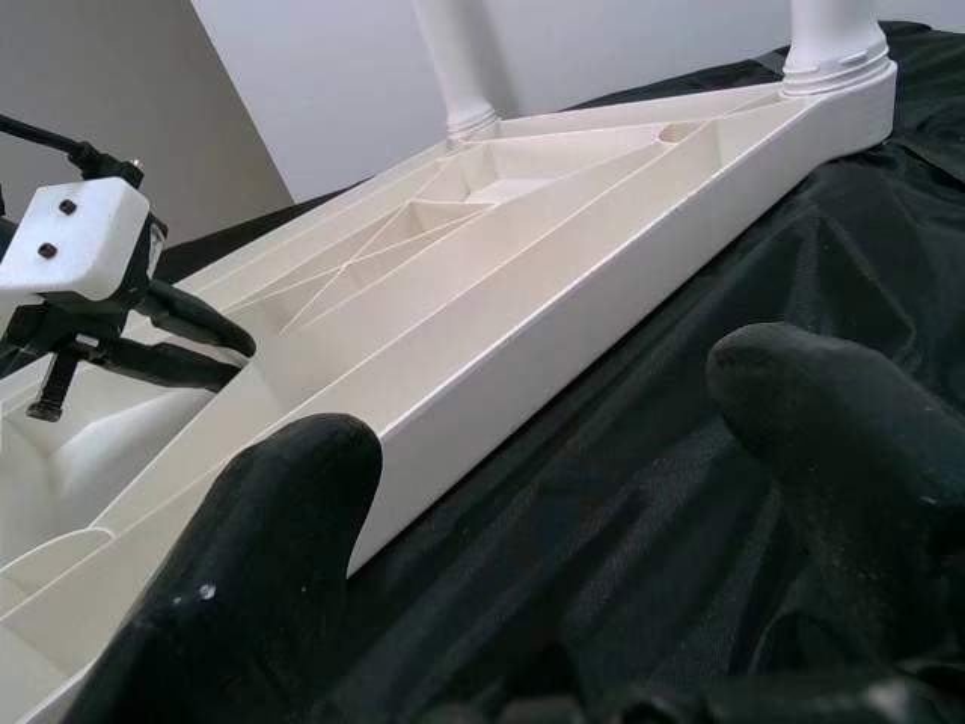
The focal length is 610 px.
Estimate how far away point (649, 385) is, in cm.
19.7
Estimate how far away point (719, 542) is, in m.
0.144
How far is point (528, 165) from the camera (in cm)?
44.9
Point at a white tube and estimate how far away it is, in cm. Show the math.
Position in the image: (839, 46)
Opposite edges: (792, 47), (887, 47)
Span in pixels = 887 - 792 = 95 px
Physical span ≈ 4.1 cm
Distance from the camera = focal length * physical span / span in pixels = 610 * 4.1 / 95 = 26.3 cm
